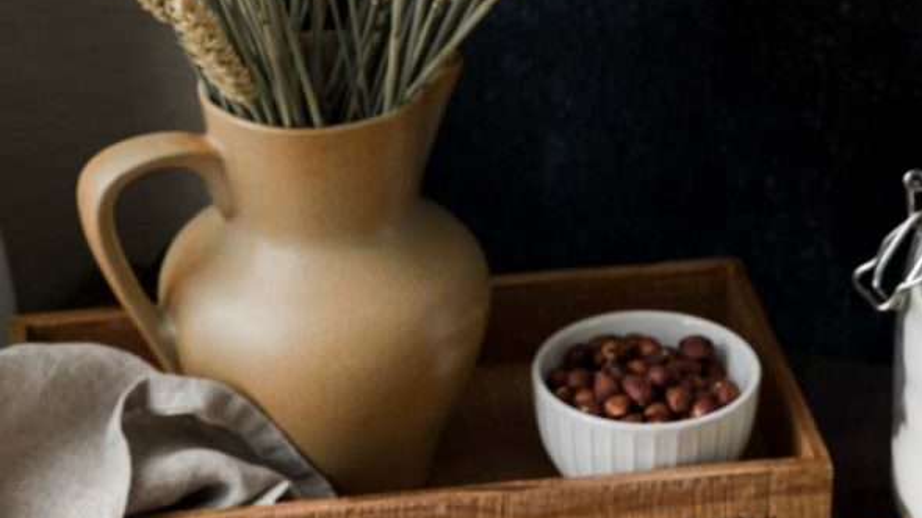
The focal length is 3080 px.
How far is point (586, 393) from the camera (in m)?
1.274
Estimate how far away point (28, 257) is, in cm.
144.9
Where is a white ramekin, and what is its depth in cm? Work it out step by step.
Pixel: (634, 437)
Opposite edges: (536, 415), (758, 390)
Span in pixels = √((758 − 536)² + (415 − 390)²) = 223 px
Actual span ≈ 9.2 cm
Depth = focal length × actual span / span in pixels = 3080 × 9.2 / 223 = 127.1 cm
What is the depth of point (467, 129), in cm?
145.6
